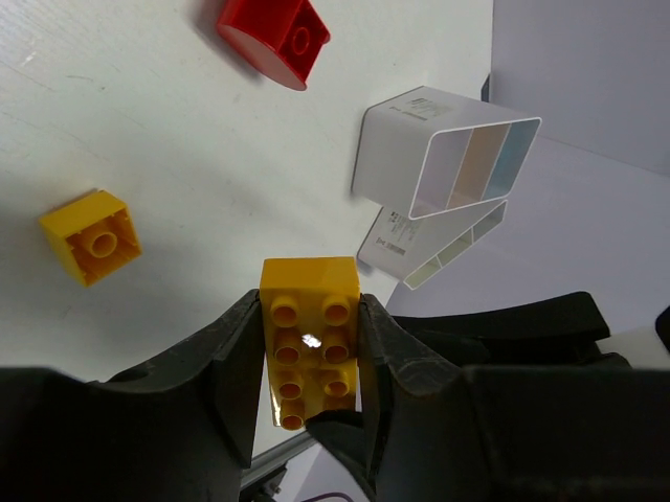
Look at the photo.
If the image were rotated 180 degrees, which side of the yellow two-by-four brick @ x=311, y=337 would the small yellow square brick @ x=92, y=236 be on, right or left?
Right.
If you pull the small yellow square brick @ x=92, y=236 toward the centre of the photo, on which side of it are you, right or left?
Right.
